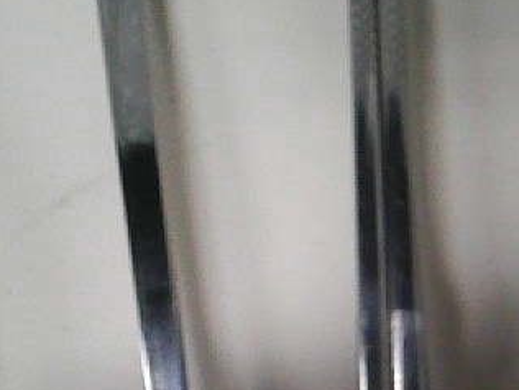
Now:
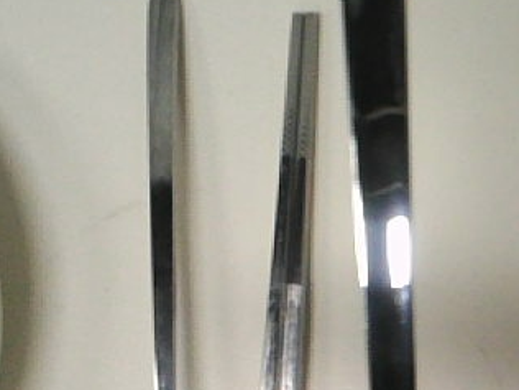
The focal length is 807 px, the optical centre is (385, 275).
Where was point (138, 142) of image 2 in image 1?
[91, 76]
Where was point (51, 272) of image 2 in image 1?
out of view
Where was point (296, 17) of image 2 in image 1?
out of view
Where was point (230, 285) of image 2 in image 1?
[272, 307]
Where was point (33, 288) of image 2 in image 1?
out of view
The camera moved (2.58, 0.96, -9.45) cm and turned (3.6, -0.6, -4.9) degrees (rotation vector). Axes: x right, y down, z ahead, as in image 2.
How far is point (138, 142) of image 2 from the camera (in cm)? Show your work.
Same point in image 1: (91, 76)
Lens distortion: small
Without the rotation = (91, 76) rotated by (-3.6, 0.6, 4.9) degrees = (120, 106)
Disparity in y = 106 - 142 = -36 px
Pixels from centre = 106 - 275 = -169 px
Depth = (focal length * move down - pixels from centre * move ahead) / disparity = (807 * 0.96 - (-169) * (-9.45)) / (-36) = (774.72 - 1597.05) / (-36) = -822.33 / (-36) = 22.8 cm
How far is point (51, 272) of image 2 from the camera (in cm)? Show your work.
Same point in image 1: out of view, so can't triangulate
Estimated depth ≈ 23.9 cm
